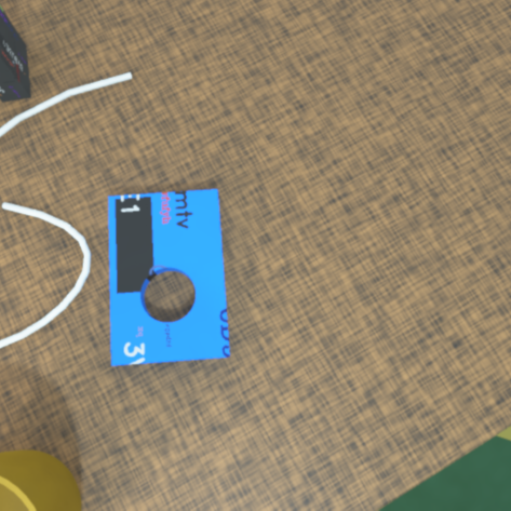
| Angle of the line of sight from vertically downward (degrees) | 12 |
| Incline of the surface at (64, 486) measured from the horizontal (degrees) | 82 |
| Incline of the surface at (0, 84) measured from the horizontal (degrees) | 90 |
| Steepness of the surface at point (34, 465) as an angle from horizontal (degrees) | 84 |
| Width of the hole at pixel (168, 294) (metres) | 0.036 |
